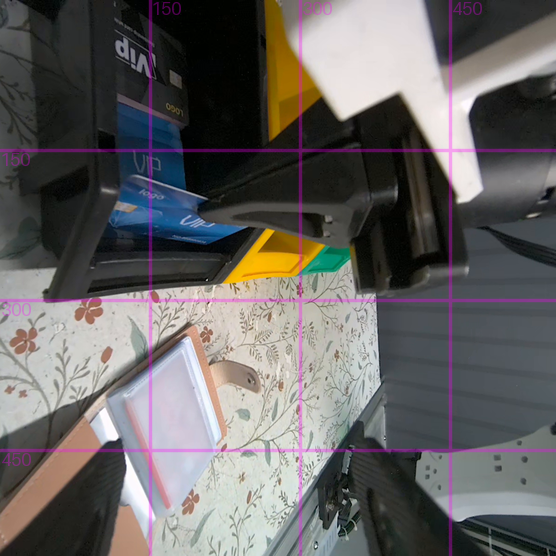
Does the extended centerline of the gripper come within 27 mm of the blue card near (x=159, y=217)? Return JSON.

{"result": false}

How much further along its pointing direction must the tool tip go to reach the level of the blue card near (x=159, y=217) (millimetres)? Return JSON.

{"result_mm": 97}

